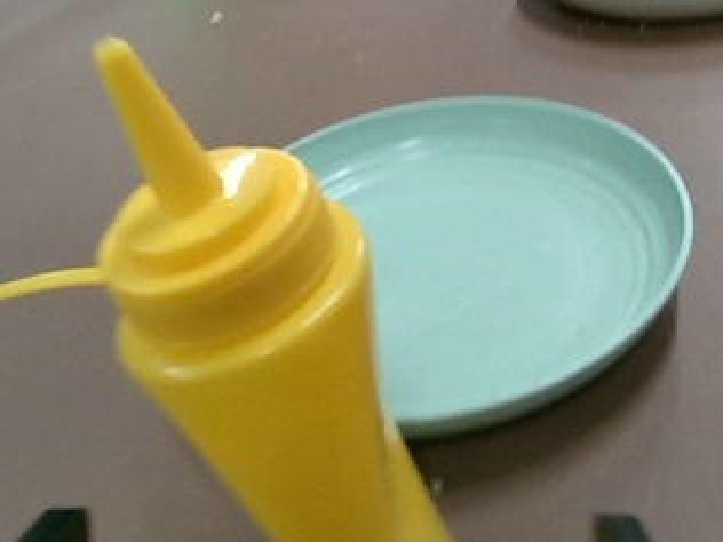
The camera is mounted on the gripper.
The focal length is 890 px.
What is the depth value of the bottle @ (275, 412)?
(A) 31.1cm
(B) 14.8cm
B
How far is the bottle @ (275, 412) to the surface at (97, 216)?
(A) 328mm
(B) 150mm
A
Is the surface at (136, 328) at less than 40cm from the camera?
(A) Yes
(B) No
A
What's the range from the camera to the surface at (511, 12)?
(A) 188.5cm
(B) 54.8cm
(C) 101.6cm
B
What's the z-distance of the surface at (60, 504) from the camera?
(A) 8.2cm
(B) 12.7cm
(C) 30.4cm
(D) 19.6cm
C
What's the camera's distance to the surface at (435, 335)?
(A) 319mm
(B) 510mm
A
